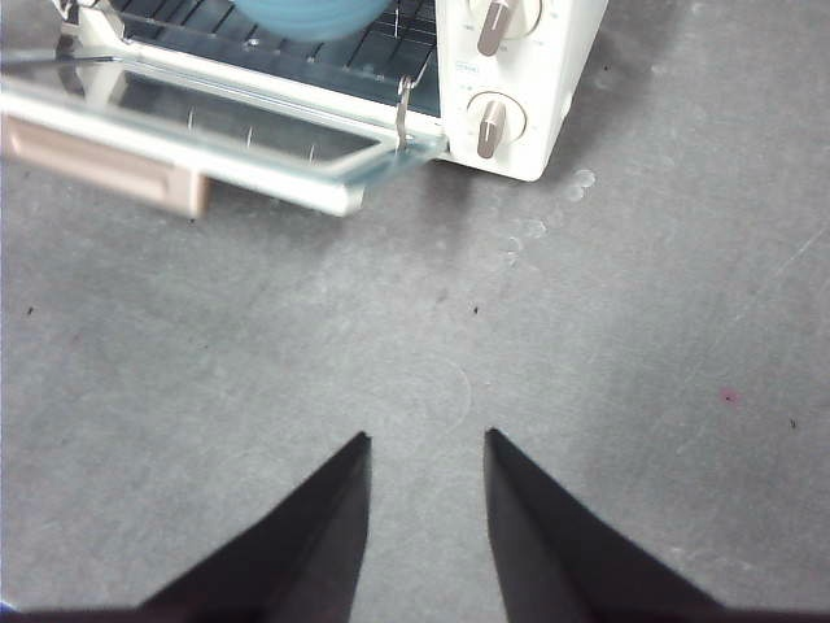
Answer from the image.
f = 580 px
**Question:** Is the robot's tool lined up with the knobs, allowing 2.9cm of error? True or false?
**Answer:** False.

**Question:** would 50cm of forward travel leave the gripper short of the knobs
True or false?
**Answer:** False.

